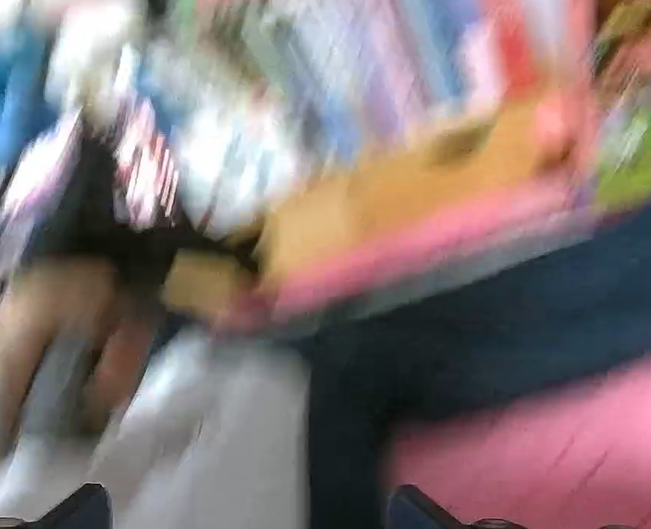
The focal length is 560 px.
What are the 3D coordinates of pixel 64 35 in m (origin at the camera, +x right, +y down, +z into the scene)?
(-0.288, -0.278, 0.586)

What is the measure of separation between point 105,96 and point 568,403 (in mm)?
562

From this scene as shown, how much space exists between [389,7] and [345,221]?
0.740 ft

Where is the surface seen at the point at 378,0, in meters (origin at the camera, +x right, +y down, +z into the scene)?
(0.059, -0.268, 0.540)

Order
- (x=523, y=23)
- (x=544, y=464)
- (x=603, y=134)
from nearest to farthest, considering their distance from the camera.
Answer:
(x=544, y=464)
(x=603, y=134)
(x=523, y=23)

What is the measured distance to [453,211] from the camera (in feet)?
1.738

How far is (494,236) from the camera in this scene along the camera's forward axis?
1.384ft

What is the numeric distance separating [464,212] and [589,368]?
0.299 m

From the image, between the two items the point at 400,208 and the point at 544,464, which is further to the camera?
the point at 400,208

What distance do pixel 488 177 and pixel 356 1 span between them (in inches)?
8.45

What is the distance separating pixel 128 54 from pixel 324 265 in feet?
1.058

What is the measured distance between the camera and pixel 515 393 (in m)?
0.235

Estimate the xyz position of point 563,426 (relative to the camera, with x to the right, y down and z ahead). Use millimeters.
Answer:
(92, 58, 201)

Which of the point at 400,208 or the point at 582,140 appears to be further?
the point at 400,208

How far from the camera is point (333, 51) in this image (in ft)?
1.778

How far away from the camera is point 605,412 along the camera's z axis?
0.649ft

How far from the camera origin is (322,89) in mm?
551

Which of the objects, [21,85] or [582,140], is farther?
[21,85]

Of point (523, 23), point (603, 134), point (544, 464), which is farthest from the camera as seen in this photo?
point (523, 23)

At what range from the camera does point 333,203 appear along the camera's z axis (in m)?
0.548

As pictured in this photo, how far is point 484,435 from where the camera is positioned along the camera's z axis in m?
0.218

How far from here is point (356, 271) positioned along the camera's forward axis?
1.580 ft

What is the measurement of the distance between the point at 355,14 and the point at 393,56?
5.6 centimetres
